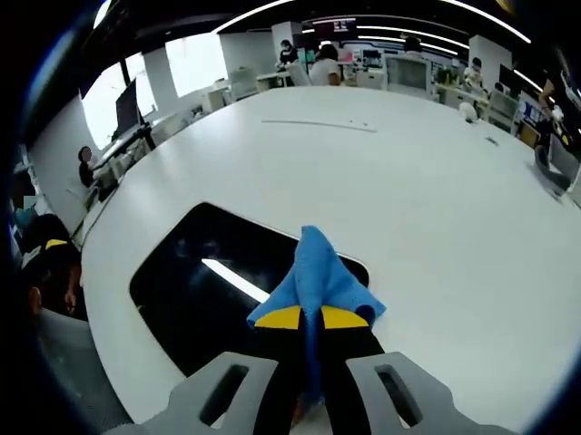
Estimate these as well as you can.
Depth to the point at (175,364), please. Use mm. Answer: Approx. 98 mm.
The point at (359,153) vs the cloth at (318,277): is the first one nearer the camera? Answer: No.
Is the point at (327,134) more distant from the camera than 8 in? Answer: Yes.
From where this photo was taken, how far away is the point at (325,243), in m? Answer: Approx. 0.131 m.
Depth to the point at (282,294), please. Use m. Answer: Approx. 0.120 m.
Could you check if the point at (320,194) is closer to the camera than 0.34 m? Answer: Yes.
